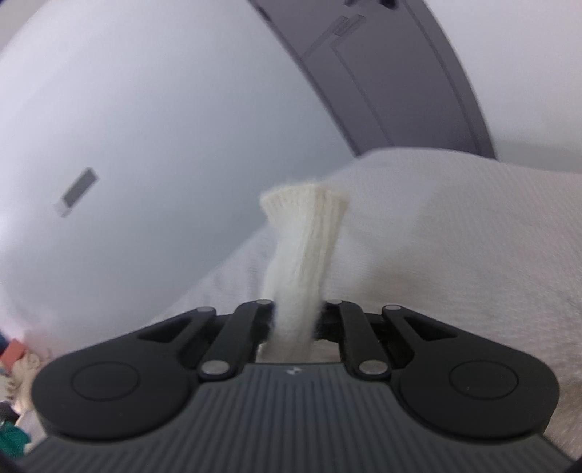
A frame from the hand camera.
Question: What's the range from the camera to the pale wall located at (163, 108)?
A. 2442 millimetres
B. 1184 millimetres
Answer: B.

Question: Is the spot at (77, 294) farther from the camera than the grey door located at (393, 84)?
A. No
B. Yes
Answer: B.

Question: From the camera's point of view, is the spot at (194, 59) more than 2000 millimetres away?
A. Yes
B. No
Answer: B.

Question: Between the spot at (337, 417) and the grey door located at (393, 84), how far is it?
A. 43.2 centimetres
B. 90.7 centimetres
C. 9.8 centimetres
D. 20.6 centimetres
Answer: B.

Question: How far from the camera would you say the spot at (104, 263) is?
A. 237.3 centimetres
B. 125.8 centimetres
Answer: B.

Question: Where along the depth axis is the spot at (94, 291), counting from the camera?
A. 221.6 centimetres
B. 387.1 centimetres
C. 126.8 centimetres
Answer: C.

